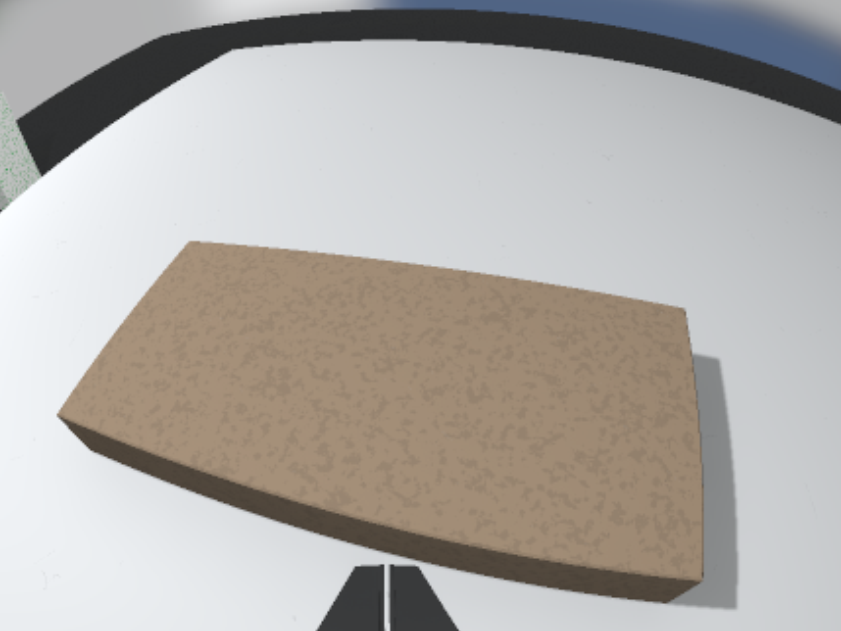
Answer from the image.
Which way is the box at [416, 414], left or right of the gripper jaws?
A. right
B. left
Answer: A
How far is the box beyond where the jaws currently end, along the gripper axis?
A. 2.7 cm
B. 5.5 cm
Answer: B
Moving forward 7 cm along where it's aimed, does the hand stay short of the surface at [289, 273]?
A. No
B. Yes
Answer: B
Along the gripper's pointing direction, how far is the fingertip plane from the surface at [496, 375]?
A. 6.5 cm
B. 3.2 cm
Answer: A
With a tolerance of 3 cm, is the gripper pointed at the surface at [496, 375]?
A. Yes
B. No
Answer: B
My fingers vs the surface at [289, 273]: how far apart, left to right?
A. right 4.2 cm
B. left 4.2 cm
Answer: B
How far should the hand move laterally to line up with the surface at [163, 526]?
A. right 8.5 cm
B. left 8.5 cm
Answer: B
